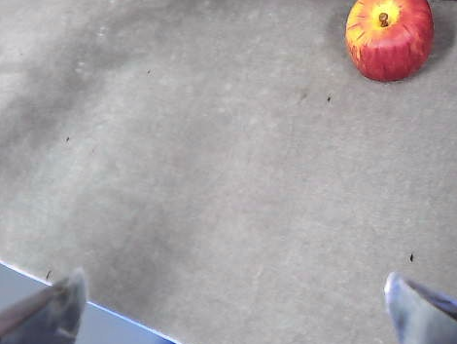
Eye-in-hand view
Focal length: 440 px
Input: how far ahead of the gripper tips is the apple along its axis
Measure in mm. Leave out the unit.
Output: 253
Input: How should I move — left/right, up/down — so the gripper aims at the apple? Measure in mm.
Output: right: 118, up: 68
